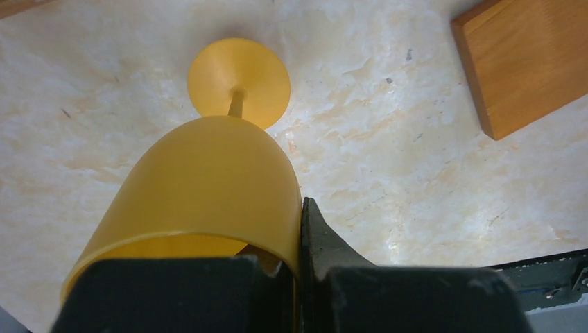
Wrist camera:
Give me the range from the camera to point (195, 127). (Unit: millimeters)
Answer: I'd estimate 117 millimeters.
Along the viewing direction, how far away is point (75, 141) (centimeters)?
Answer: Estimated at 26.2 centimeters.
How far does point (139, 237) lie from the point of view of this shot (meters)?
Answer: It's roughly 0.078 meters from the lens.
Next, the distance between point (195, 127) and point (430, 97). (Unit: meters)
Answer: They're about 0.227 meters apart.
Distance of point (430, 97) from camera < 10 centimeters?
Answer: no
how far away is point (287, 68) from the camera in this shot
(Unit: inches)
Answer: About 9.6 inches.
